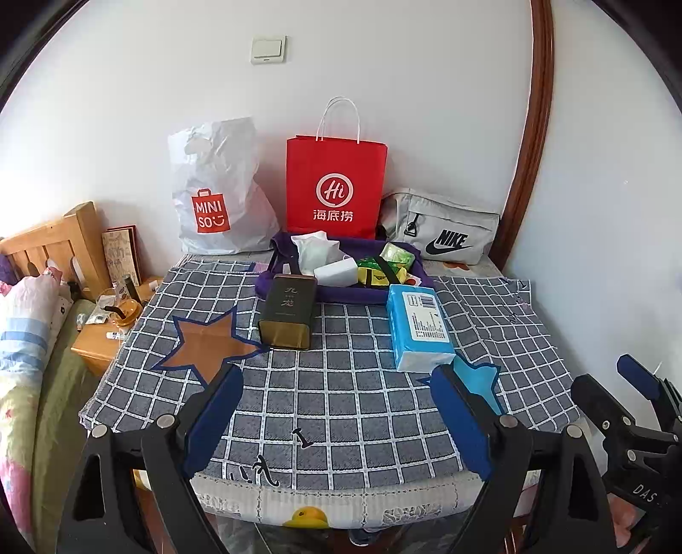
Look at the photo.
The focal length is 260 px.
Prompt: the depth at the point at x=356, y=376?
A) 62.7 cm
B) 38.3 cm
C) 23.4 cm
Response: B

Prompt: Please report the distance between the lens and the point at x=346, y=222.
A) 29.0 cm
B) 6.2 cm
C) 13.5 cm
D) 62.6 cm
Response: D

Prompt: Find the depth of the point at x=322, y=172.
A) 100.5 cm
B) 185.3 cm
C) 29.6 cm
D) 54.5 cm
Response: D

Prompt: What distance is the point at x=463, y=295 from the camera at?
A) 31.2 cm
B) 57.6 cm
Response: B

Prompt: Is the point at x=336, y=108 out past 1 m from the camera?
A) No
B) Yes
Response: A

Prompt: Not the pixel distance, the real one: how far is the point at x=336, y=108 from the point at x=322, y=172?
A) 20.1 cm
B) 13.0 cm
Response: A

